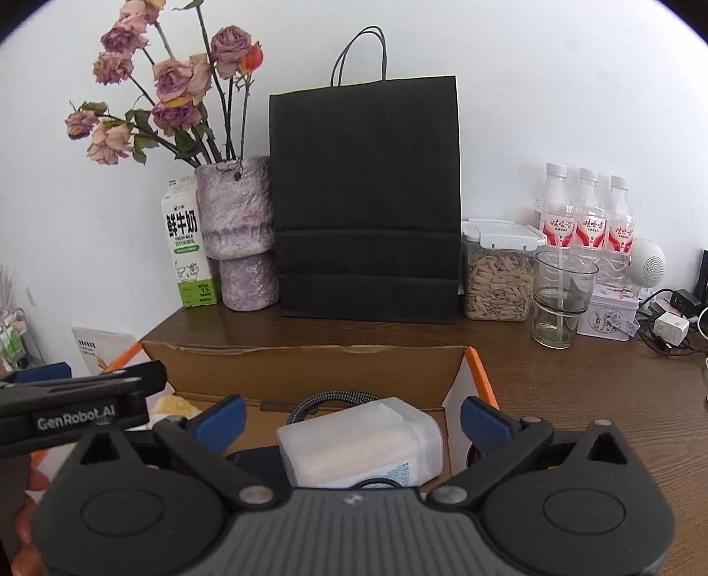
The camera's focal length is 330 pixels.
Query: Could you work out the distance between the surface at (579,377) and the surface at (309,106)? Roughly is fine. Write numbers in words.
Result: forty-seven centimetres
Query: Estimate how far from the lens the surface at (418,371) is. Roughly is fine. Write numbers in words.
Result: twenty-seven centimetres
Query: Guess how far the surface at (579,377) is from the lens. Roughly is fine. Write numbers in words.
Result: thirty-one centimetres
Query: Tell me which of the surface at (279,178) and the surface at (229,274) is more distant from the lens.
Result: the surface at (229,274)
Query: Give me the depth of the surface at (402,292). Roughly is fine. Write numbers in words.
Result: forty-four centimetres
